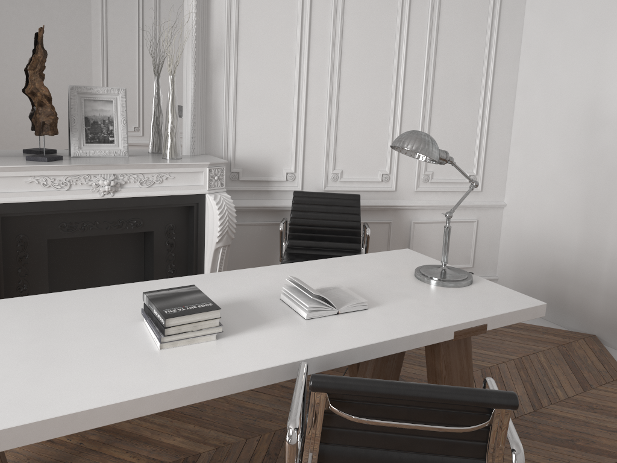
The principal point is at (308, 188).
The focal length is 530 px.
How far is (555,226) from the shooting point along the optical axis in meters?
4.04

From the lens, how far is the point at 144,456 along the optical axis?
90.7 inches

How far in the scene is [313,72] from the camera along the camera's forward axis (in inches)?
152

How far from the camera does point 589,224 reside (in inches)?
150

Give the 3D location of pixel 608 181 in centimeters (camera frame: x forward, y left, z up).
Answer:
(368, -207, 5)

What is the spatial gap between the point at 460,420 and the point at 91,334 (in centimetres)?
120

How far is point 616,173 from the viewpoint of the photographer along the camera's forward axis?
11.9 ft

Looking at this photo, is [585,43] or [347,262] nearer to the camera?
[347,262]

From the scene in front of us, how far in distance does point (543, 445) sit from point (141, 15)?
3274 mm

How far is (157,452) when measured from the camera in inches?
91.9

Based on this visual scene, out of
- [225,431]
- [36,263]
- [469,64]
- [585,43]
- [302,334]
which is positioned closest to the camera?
[302,334]

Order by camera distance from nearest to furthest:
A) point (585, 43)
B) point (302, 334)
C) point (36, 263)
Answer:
point (302, 334), point (36, 263), point (585, 43)

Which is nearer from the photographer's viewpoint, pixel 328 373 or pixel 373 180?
pixel 328 373

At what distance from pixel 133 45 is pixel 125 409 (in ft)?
8.33

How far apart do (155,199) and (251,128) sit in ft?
3.08

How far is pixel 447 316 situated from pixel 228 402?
51.8 inches

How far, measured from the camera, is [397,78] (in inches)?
159

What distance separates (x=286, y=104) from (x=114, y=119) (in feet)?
3.89

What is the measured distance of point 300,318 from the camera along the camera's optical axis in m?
1.99

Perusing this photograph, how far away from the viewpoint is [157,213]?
336cm

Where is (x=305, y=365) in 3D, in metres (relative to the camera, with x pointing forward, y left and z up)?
(1.60, 0.01, -0.53)

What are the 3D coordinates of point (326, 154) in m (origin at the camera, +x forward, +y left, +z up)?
(3.98, -0.13, 0.26)

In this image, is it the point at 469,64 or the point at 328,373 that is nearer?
the point at 328,373
